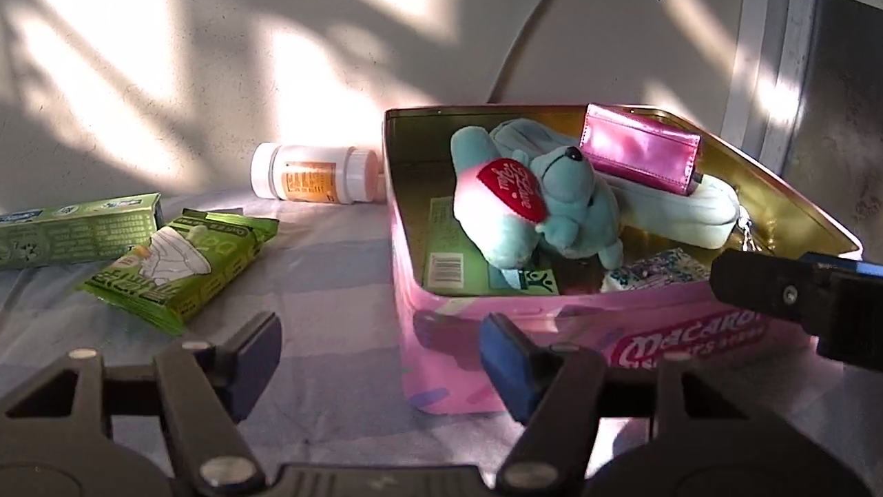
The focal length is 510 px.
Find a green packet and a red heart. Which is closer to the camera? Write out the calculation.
Green packet: at (182, 262), depth ≈ 31.9 cm
Red heart: at (536, 201), depth ≈ 28.2 cm
Depths: 28.2 < 31.9
Closer: red heart
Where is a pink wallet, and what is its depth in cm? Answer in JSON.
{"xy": [639, 156], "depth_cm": 36.5}
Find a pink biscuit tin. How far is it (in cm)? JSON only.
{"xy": [653, 347], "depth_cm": 22.2}
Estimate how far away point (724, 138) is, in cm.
58.4
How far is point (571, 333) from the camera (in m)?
0.21
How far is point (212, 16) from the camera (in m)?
0.41
